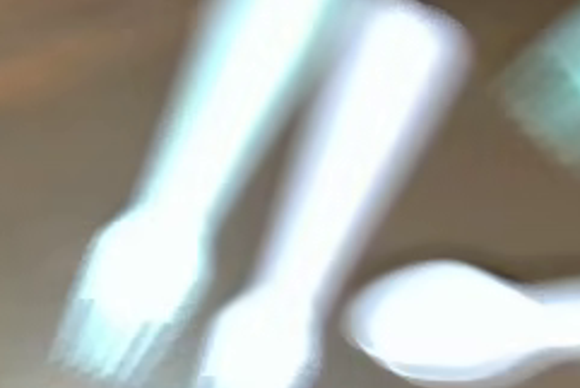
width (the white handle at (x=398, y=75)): 3.7 cm
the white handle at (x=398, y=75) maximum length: 10.0 cm
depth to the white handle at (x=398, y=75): 24.7 cm
